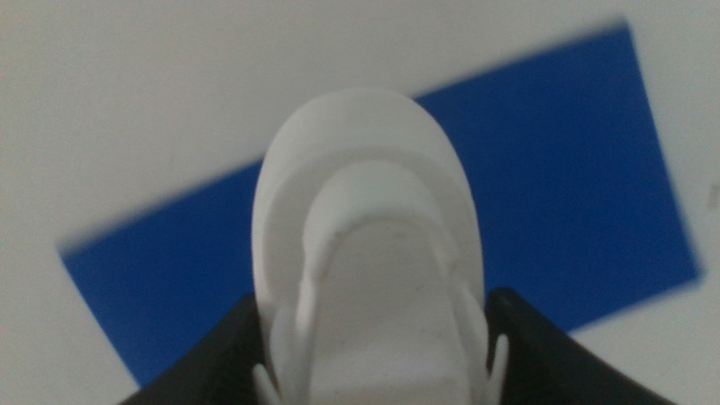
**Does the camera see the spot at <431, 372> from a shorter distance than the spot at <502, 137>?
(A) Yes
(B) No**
A

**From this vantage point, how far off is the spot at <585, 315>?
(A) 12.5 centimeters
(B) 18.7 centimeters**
B

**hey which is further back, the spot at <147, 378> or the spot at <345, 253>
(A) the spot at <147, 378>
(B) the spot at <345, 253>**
A

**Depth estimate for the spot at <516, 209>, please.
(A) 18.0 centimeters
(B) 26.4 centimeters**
A

